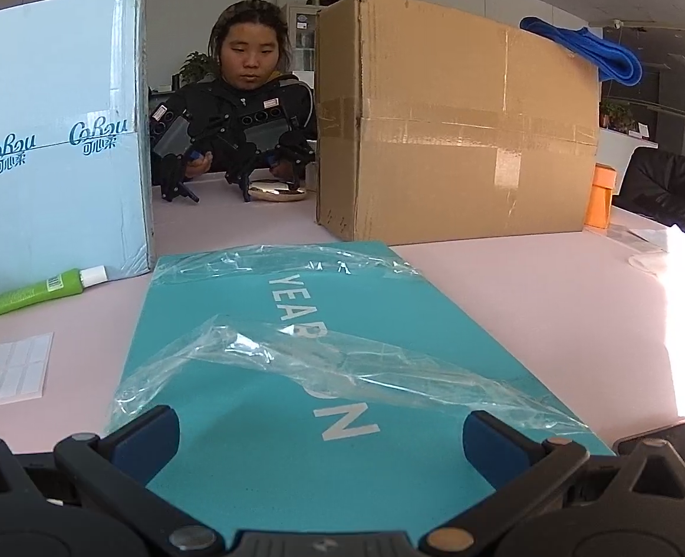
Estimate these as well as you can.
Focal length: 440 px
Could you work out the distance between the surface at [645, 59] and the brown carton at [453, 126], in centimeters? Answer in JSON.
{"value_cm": 630.8}
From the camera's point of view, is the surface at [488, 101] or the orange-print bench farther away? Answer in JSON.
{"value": null}
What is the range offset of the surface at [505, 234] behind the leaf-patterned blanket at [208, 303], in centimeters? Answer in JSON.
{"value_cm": null}
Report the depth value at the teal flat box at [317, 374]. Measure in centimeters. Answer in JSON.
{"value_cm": 19.2}
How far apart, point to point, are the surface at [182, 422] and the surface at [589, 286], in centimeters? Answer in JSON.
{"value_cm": 39.0}
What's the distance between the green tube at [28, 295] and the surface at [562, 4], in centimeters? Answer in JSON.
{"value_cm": 583.2}
